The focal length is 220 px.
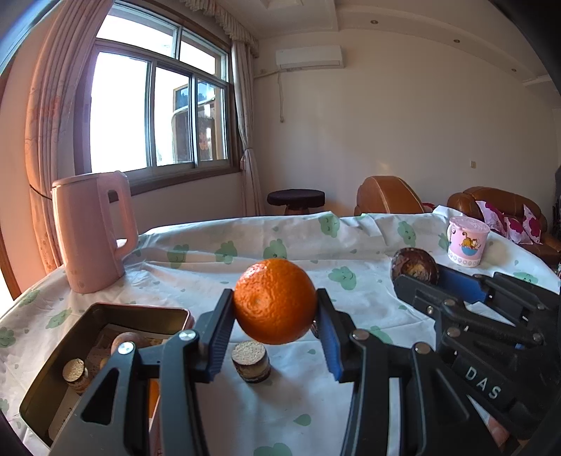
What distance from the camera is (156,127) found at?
1.243m

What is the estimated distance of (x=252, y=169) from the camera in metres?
2.285

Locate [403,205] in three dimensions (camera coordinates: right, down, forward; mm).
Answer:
(799, -217, 1144)

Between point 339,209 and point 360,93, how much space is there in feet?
4.770

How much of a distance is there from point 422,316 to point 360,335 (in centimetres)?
21.7

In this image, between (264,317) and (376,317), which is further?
(376,317)

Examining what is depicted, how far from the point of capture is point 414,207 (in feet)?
3.633

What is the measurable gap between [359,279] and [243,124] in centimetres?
222.4

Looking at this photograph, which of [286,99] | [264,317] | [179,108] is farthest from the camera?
[286,99]

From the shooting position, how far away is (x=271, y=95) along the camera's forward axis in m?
2.194

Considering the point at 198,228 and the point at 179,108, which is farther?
the point at 179,108

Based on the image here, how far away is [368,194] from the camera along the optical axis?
1.580 metres

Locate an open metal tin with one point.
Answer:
(42, 393)

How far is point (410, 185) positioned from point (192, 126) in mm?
2383

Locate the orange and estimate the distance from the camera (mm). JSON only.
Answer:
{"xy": [275, 301], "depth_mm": 97}

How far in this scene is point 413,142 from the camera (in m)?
1.906

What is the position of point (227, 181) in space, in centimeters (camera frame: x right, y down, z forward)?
(-47.5, -59.7, 209.6)

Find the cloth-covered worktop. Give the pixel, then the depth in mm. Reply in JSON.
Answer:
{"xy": [196, 267], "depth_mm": 362}

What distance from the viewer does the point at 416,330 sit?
0.195 m

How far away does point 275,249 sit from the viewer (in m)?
0.401
